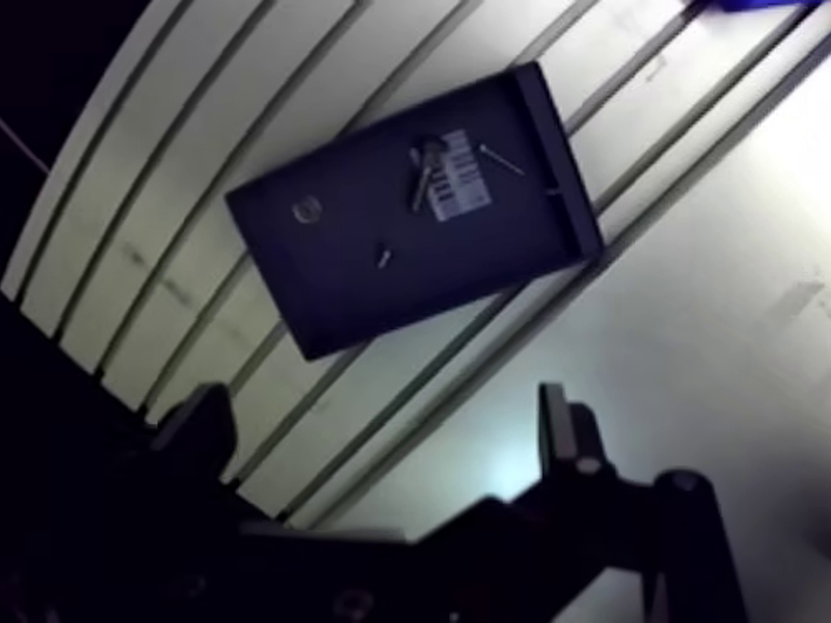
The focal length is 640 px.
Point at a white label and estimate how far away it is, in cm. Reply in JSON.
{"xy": [458, 186], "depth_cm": 39.2}
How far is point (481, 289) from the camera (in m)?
0.406
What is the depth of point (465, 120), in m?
0.375
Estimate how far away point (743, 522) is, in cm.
49.3
